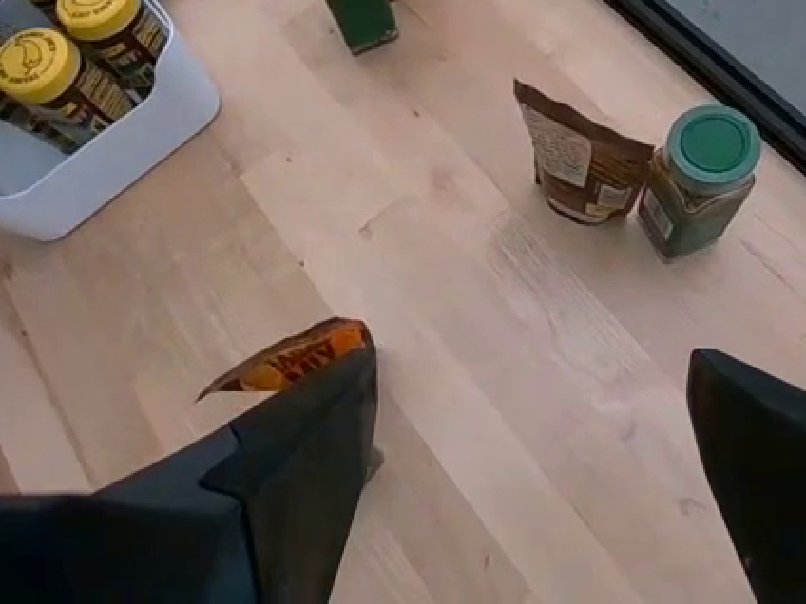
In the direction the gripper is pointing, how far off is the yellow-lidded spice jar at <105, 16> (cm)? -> Roughly 31.6cm ahead of the tips.
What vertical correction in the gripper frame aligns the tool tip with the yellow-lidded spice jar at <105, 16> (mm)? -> Shift 66mm up.
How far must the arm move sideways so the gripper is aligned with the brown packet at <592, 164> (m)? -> From here, 0.055m right.
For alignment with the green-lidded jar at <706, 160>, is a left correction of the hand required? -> nope
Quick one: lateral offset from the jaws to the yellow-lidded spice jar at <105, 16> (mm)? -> It's 242mm left.
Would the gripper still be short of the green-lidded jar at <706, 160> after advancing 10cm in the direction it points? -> yep
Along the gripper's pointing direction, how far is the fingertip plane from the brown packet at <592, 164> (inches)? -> 9.8in or so.
